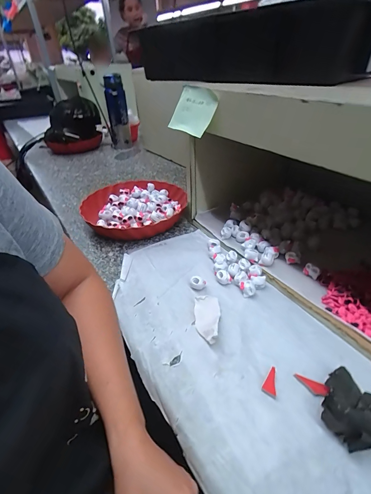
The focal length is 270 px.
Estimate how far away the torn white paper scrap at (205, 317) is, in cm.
39.2
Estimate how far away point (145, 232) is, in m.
0.623
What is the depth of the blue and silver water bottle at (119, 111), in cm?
113.0
